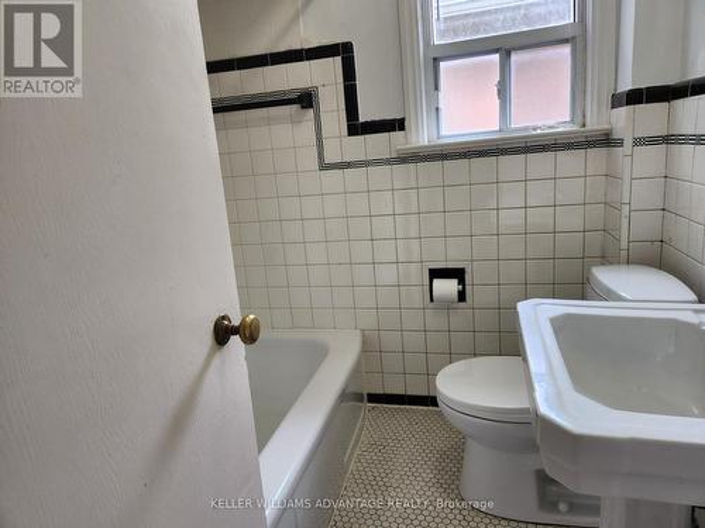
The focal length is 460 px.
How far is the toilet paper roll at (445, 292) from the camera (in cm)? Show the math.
Edges: (431, 290), (459, 290)
Real size ≈ 11.7 cm
Apparent size = 459 − 431 = 28 px
Distance = focal length × real size ÷ apparent size = 460 × 11.7 ÷ 28 = 192.2 cm
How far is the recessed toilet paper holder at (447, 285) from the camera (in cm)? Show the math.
Edges: (428, 285), (466, 285)
Real size ≈ 16.2 cm
Apparent size = 466 − 428 = 38 px
Distance = focal length × real size ÷ apparent size = 460 × 16.2 ÷ 38 = 196.1 cm
